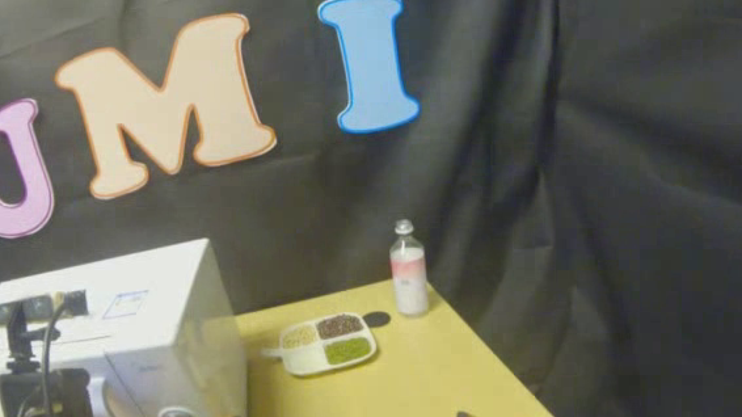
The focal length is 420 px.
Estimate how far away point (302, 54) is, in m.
0.673
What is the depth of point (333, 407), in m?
0.560
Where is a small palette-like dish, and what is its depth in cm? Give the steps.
Position in the image: (325, 345)
Edges: (270, 357), (372, 333)
Apparent span = sqrt((372 - 270)^2 + (357 - 333)^2) = 105 px
Actual span: about 18.2 cm
Distance = focal length * actual span / apparent span = 420 * 18.2 / 105 = 72.8 cm
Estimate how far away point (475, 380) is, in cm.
55.4
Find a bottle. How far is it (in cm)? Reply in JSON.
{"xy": [407, 256], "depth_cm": 70.5}
